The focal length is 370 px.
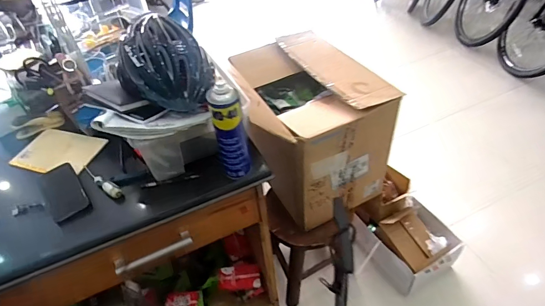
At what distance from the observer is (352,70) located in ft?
3.926

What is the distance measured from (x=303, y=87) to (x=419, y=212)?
2.459 feet

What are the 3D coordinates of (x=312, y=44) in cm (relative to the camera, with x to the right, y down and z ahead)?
(14.1, -38.0, 128.8)

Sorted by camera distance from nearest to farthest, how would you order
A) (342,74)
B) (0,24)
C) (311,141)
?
(311,141) → (342,74) → (0,24)

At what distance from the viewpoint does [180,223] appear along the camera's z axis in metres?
0.896

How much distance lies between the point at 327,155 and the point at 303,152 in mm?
96

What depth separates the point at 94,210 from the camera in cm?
83.9

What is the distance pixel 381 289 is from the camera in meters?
1.486

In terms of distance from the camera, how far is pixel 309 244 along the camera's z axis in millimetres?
1304

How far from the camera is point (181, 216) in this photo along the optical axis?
0.884 metres

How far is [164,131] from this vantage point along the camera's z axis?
740 mm

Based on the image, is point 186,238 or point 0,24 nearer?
point 186,238

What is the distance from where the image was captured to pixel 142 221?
86.2 centimetres

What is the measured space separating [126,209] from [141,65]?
32.8 centimetres

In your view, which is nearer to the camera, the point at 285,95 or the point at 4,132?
the point at 4,132

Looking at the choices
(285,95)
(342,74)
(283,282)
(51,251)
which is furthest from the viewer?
(283,282)

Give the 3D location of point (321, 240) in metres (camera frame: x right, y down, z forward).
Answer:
(0.175, 0.314, 1.312)

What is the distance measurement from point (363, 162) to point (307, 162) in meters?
0.239

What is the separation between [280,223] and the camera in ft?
4.490

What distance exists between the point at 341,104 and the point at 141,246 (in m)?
0.685

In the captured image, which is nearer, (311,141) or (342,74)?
(311,141)

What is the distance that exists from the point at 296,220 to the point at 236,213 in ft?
1.366

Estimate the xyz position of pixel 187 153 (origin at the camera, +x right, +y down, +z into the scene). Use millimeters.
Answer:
(-196, 2, 846)
